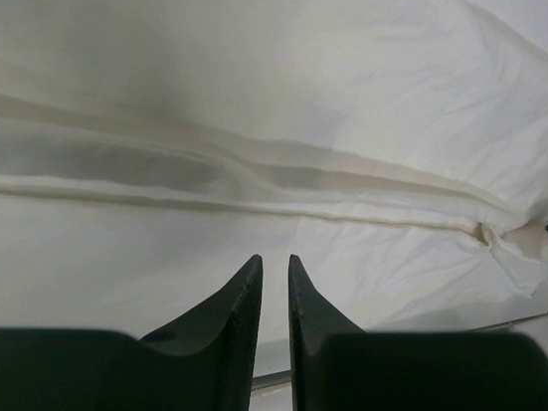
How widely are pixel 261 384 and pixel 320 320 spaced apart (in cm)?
26.1

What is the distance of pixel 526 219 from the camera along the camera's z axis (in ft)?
1.205

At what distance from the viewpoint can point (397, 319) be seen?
14.56 inches

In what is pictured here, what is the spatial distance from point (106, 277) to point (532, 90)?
0.914 ft

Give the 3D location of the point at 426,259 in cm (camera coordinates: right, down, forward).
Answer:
(12.7, 4.5, 32.0)

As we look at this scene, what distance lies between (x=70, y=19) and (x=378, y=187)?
17.4 centimetres

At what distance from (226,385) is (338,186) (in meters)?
0.158

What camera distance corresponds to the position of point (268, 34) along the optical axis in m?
0.148

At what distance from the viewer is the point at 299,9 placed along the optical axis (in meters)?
0.148

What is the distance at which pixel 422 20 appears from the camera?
0.580 ft

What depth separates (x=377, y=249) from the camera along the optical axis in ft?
0.896

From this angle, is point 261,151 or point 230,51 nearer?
point 230,51

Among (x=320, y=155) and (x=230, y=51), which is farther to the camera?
(x=320, y=155)

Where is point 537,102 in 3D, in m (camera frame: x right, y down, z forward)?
(0.182, -0.071, 0.262)

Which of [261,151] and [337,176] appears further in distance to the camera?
[337,176]

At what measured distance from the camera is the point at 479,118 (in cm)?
24.2

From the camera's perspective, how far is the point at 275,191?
19.6 centimetres

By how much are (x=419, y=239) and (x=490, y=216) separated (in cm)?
8.6

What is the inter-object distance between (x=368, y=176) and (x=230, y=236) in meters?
0.086

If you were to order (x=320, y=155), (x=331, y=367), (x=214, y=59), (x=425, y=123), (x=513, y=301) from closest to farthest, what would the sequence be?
(x=331, y=367)
(x=214, y=59)
(x=320, y=155)
(x=425, y=123)
(x=513, y=301)

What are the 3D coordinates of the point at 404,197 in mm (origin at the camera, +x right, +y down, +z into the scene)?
(85, -5, 252)

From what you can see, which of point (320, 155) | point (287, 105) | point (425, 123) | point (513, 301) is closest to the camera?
point (287, 105)

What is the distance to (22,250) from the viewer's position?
5.97 inches
